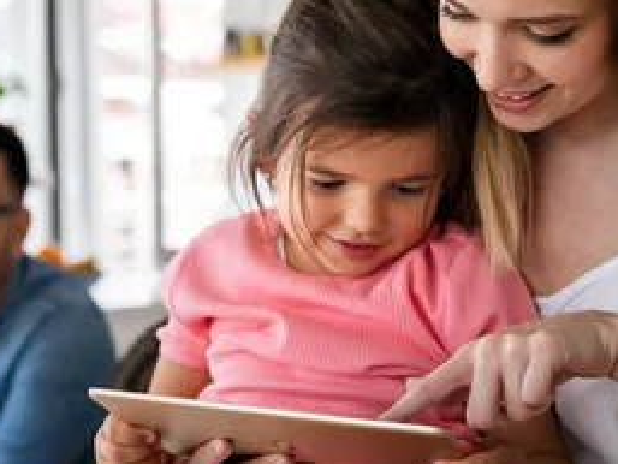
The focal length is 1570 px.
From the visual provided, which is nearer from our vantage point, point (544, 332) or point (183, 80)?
point (544, 332)

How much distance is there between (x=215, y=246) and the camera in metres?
1.41

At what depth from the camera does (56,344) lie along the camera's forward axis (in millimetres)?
2170

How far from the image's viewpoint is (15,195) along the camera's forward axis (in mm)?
2312

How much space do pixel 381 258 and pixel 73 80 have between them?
507 cm

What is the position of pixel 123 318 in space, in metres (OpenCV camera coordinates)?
(-0.37, 0.17, 3.13)

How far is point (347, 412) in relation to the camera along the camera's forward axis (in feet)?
4.27

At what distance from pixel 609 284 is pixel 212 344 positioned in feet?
1.17

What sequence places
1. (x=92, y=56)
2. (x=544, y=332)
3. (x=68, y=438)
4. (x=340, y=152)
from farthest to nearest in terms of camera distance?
(x=92, y=56) > (x=68, y=438) > (x=340, y=152) > (x=544, y=332)

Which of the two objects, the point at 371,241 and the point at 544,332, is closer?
the point at 544,332

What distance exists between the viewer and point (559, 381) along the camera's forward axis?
110 centimetres

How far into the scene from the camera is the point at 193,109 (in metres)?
6.78

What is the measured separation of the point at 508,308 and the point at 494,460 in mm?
159

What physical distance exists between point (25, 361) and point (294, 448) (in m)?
1.01

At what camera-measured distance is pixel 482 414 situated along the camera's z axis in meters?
1.11

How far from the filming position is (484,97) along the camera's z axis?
1.30 metres

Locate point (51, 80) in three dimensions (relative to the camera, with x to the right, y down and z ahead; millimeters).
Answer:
(-1030, -608, 6247)

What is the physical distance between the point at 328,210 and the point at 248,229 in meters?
0.11

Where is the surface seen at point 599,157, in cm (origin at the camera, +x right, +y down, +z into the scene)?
(23, -6, 127)

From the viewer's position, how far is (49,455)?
2096mm

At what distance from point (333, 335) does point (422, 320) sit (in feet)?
0.24

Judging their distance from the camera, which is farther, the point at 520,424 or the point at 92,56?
the point at 92,56

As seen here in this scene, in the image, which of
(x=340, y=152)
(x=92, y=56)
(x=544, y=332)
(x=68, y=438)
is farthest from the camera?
(x=92, y=56)
